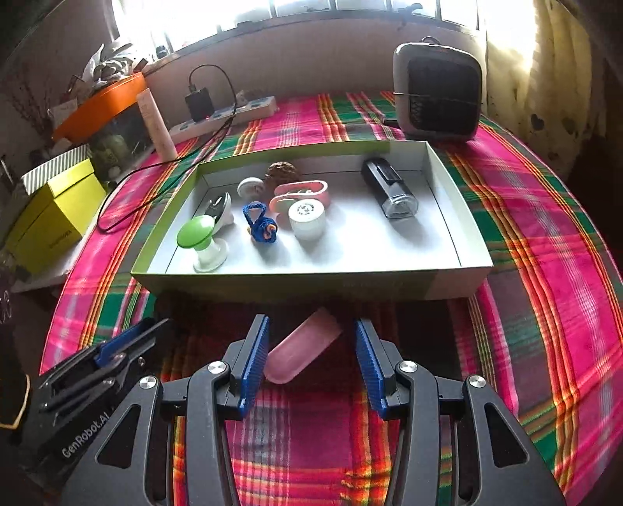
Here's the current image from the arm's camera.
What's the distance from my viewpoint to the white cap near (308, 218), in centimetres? About 16.8 centimetres
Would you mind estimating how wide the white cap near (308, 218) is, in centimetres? About 2.6 centimetres
